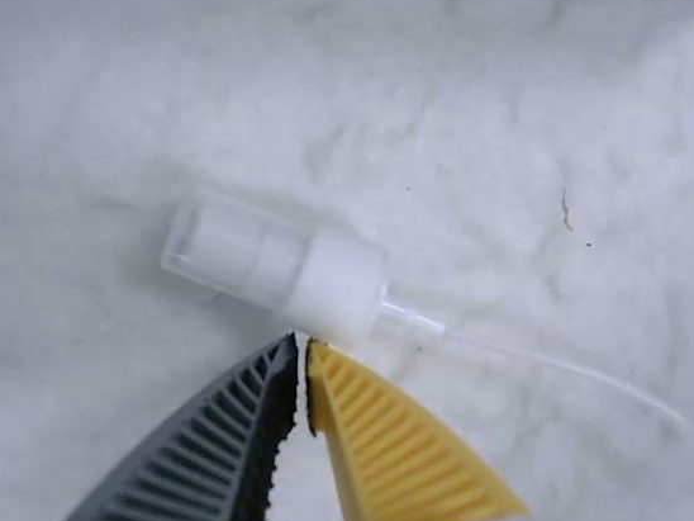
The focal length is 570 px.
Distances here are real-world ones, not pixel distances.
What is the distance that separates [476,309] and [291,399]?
0.179 feet

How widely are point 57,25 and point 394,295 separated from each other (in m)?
0.096

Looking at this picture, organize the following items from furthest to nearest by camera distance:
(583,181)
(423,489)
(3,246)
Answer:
(583,181) > (3,246) > (423,489)

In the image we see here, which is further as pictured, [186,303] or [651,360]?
[651,360]

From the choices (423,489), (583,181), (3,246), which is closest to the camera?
(423,489)

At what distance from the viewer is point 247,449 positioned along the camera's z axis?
0.311 ft

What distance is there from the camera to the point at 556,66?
0.143m

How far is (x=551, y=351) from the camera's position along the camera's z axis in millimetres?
153

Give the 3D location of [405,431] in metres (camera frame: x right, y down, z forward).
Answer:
(0.011, 0.031, 0.103)

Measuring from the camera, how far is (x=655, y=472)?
16.3 cm

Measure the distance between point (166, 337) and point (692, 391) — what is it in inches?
5.67

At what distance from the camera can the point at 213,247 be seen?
13.3cm

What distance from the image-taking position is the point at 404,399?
0.363 feet

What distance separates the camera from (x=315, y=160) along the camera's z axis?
0.135m

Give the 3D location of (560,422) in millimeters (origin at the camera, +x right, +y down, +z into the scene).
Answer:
(58, 44, 156)

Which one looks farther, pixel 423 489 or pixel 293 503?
pixel 293 503

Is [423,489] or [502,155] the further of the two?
[502,155]

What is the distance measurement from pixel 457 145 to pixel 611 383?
78 millimetres

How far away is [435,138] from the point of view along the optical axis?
140 mm

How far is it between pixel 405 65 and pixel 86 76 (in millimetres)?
72

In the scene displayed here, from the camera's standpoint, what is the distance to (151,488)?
8.7 centimetres

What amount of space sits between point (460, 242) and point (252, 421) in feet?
0.231

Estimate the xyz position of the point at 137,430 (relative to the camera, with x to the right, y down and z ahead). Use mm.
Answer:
(-50, 40, 135)
